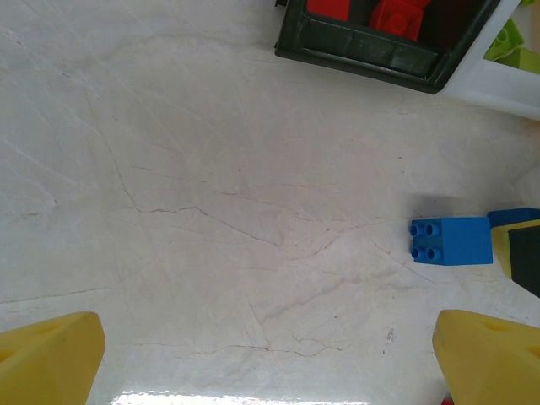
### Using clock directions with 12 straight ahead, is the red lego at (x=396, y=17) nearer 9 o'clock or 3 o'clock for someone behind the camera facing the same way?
3 o'clock

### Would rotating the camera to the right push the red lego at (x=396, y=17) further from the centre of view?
no

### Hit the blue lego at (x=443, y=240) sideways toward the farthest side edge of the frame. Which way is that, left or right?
left

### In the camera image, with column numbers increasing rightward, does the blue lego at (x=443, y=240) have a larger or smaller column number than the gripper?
larger

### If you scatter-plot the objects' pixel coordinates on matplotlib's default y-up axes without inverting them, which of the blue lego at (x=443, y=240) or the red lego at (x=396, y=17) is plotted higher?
the blue lego

